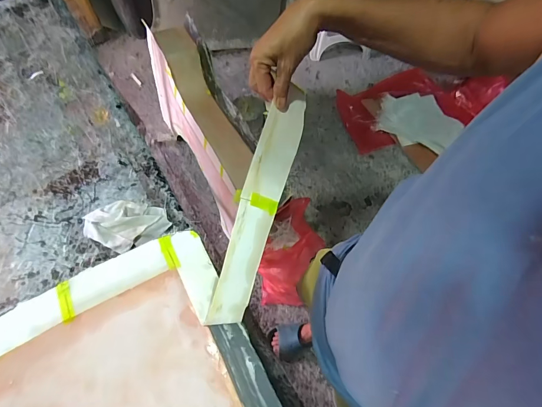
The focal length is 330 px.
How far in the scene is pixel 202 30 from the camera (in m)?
1.71

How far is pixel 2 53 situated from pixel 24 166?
338mm

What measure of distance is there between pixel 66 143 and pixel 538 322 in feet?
2.85

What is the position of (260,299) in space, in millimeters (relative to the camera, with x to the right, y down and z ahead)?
(-45, 389, 1339)

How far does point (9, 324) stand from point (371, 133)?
1588 millimetres

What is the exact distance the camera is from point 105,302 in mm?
470

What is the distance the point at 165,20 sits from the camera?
5.388ft

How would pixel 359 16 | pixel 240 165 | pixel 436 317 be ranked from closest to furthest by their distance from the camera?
1. pixel 436 317
2. pixel 359 16
3. pixel 240 165

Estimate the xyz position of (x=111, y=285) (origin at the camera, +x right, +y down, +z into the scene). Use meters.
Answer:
(-0.239, 0.123, 0.483)

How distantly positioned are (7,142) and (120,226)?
37.6cm

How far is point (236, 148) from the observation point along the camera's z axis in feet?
3.79

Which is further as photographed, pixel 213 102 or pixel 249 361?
pixel 213 102

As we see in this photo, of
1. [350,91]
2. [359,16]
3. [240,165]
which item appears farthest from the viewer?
[350,91]

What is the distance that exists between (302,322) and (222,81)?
1.29m

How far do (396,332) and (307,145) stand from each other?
1406 millimetres

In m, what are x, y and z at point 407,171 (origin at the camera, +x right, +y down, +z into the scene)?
(0.650, -0.154, 1.600)

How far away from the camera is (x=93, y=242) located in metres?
0.67

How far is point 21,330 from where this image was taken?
454 millimetres

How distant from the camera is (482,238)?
0.22m

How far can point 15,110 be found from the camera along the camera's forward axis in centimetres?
78.0

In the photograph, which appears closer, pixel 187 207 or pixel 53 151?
pixel 53 151

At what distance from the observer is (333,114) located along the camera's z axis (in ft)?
5.55
